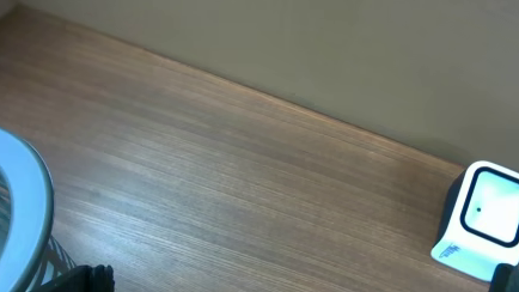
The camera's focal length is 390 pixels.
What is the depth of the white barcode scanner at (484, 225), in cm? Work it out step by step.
Physical span ≈ 14.1 cm
Edges: (470, 275), (501, 167)
Apparent span = sqrt((501 - 470)^2 + (275 - 167)^2) = 112 px
Depth = focal length * physical span / apparent span = 390 * 14.1 / 112 = 49.1 cm
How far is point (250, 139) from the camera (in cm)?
56.7
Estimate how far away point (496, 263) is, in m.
0.451
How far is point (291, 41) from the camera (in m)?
0.519
